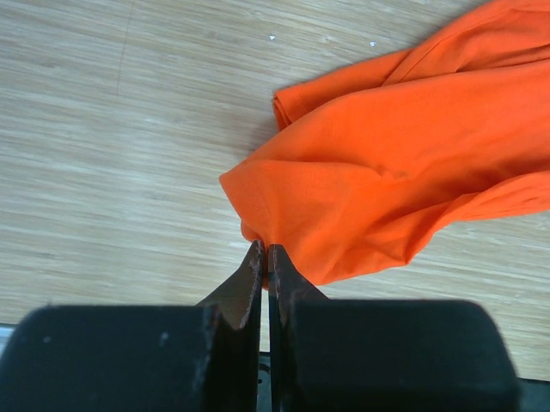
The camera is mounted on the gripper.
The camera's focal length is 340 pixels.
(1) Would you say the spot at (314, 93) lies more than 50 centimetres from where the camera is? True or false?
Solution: false
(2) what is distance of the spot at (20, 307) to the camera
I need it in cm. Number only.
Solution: 31.5
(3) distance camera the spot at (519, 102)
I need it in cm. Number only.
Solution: 28.5
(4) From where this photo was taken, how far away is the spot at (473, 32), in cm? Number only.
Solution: 26.7
